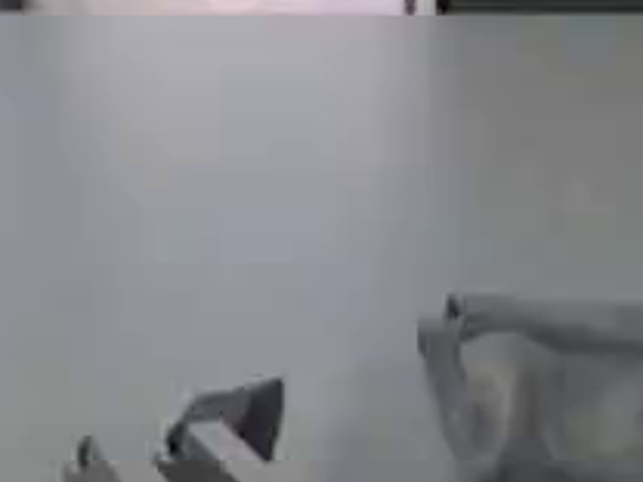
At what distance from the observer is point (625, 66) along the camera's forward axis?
533 mm

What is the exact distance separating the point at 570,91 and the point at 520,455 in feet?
0.952

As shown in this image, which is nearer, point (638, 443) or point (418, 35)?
point (638, 443)

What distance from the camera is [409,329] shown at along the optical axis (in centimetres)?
30.7

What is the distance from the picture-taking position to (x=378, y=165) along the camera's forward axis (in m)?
0.418

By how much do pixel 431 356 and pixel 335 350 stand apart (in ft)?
0.093

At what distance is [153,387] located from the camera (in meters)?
0.284

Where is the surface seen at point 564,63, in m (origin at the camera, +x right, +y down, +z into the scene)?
(0.131, -0.096, 0.534)

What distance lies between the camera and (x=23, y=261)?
0.351 metres

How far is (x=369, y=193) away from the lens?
393 mm

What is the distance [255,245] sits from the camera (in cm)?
35.6

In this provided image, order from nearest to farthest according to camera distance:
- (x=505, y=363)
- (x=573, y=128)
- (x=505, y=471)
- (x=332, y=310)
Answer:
1. (x=505, y=471)
2. (x=505, y=363)
3. (x=332, y=310)
4. (x=573, y=128)

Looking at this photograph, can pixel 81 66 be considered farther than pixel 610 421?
Yes

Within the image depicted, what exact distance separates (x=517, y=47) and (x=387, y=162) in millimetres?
183

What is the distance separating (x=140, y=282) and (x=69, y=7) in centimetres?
157.2

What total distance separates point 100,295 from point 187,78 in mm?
216

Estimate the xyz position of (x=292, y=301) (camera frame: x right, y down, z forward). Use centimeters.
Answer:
(-0.8, 1.8, 32.3)

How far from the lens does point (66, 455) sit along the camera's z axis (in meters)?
0.260

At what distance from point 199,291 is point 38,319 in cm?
4.8

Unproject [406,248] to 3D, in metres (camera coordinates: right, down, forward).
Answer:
(0.030, 0.002, 0.351)

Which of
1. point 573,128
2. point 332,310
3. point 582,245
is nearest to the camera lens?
point 332,310

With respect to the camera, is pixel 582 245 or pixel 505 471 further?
pixel 582 245

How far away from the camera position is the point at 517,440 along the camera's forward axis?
254mm
